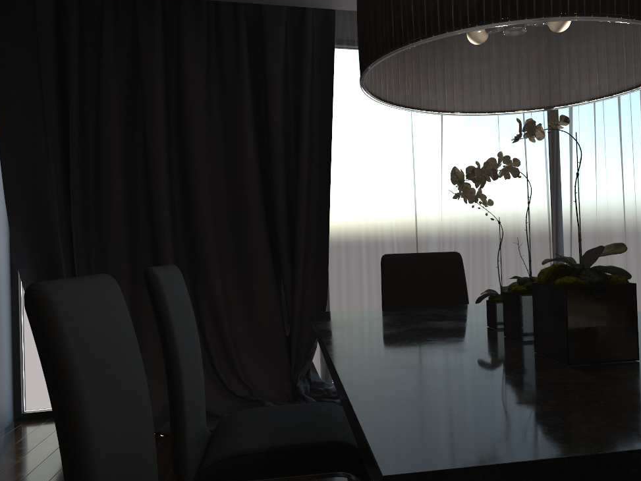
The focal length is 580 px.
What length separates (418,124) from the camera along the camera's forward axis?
4198 mm

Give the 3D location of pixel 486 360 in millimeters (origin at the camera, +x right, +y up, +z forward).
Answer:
(337, -244, 1153)

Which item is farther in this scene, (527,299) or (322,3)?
(322,3)

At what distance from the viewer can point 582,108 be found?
4.46 m

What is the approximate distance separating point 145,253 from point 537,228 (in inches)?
111

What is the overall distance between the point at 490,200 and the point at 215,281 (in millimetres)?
2470

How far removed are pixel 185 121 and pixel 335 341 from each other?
8.57ft

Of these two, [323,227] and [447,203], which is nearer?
[323,227]

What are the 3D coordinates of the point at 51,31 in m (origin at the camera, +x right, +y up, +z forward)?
(-1.58, 1.24, 3.63)

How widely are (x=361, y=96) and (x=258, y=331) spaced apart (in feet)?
5.92

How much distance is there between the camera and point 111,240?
358 cm

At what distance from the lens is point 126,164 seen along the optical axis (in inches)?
145

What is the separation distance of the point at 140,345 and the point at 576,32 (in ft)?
10.2

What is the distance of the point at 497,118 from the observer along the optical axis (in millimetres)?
4254

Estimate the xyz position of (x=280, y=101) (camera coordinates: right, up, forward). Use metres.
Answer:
(-0.25, 0.91, 3.83)

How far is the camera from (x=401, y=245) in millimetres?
4178

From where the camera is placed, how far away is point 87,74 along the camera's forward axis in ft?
12.2

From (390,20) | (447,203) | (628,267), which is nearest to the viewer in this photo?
(390,20)

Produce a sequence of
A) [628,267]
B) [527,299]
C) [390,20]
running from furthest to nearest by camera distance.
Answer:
1. [628,267]
2. [527,299]
3. [390,20]

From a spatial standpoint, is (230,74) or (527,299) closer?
(527,299)

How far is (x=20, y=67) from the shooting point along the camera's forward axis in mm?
3688

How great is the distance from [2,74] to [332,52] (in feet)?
6.50

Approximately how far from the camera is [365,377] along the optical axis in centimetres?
106
